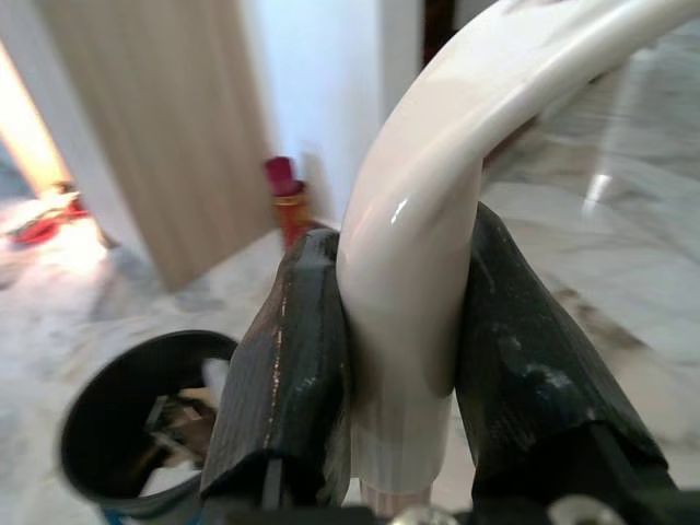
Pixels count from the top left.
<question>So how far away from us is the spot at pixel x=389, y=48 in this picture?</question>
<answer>About 0.900 meters</answer>
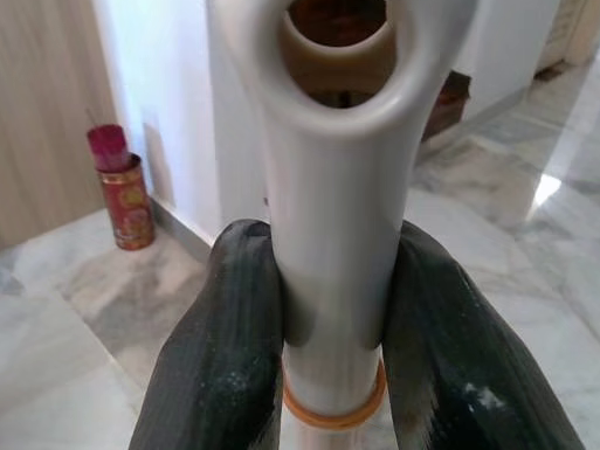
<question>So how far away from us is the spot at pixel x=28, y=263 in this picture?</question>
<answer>About 1.111 meters</answer>
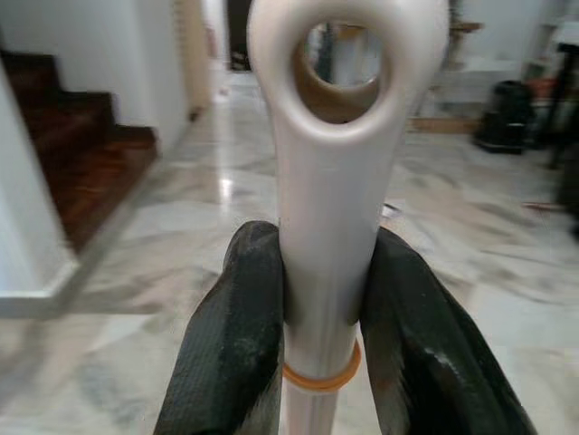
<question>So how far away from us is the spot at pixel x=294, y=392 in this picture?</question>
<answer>About 0.110 meters</answer>
